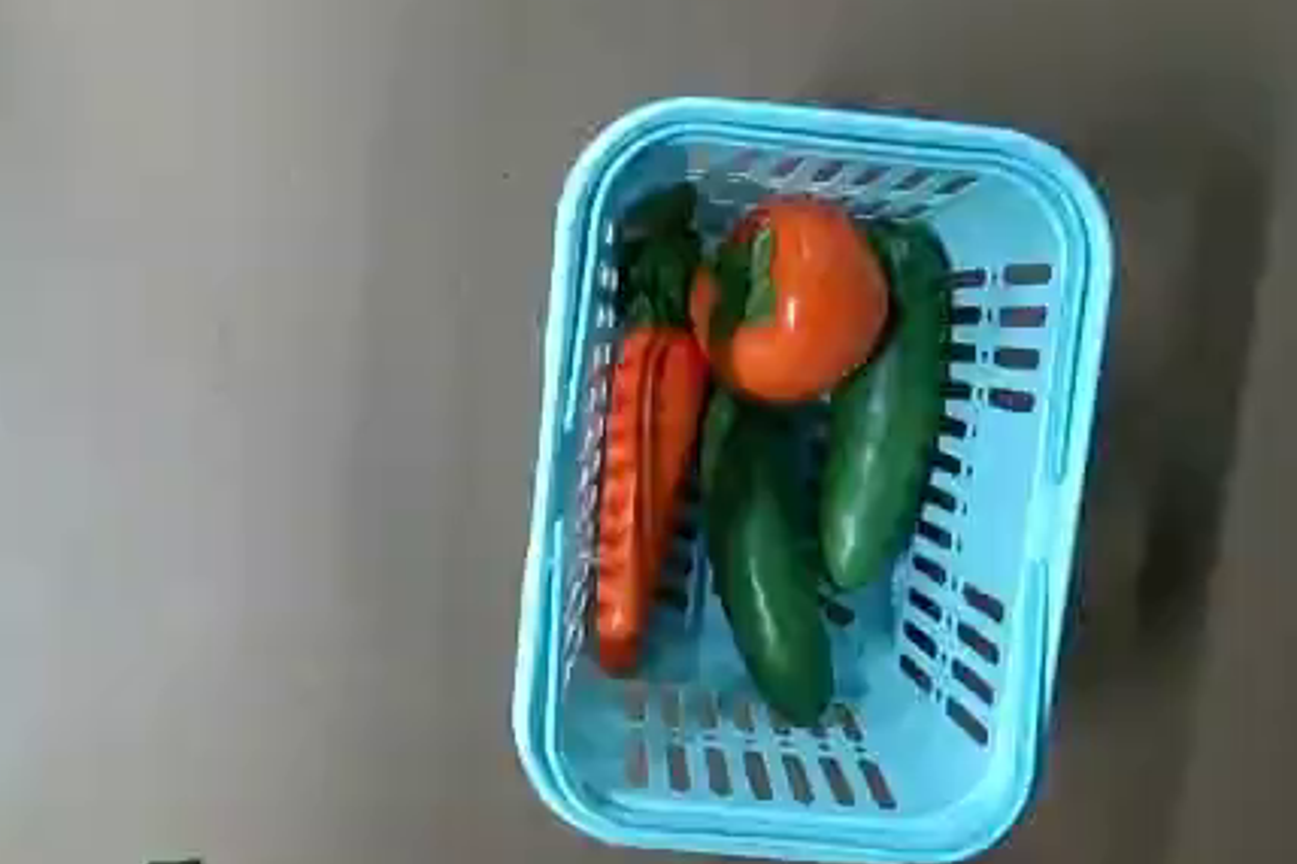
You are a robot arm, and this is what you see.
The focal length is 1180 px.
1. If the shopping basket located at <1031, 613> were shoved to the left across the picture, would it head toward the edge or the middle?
The middle
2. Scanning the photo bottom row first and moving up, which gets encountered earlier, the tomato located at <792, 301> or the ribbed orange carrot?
The ribbed orange carrot
